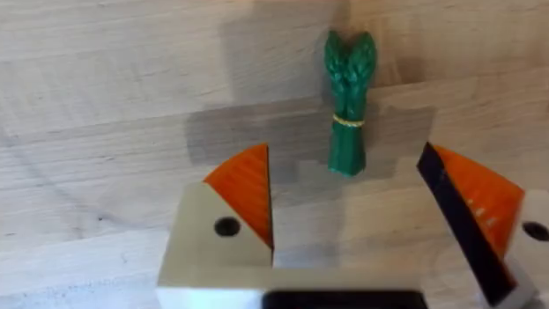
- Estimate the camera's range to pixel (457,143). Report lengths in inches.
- That's 10.2 in.
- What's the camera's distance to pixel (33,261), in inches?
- Around 9.8 in.
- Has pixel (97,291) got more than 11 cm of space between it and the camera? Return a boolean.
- True
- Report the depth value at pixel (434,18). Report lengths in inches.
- Around 8.7 in.
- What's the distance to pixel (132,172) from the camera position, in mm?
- Pixel (132,172) sits about 233 mm away.
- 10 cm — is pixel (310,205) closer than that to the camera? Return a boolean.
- False
